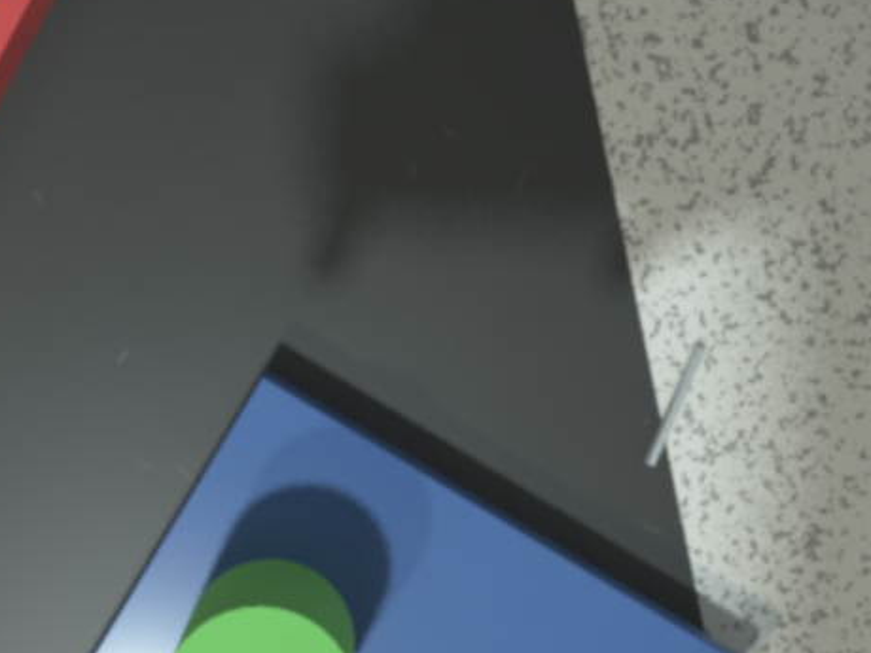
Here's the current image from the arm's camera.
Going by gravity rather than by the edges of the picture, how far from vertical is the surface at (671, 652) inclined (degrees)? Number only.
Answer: 90
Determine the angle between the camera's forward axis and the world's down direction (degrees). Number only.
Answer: 6
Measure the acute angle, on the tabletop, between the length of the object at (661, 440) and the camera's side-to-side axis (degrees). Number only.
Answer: 67
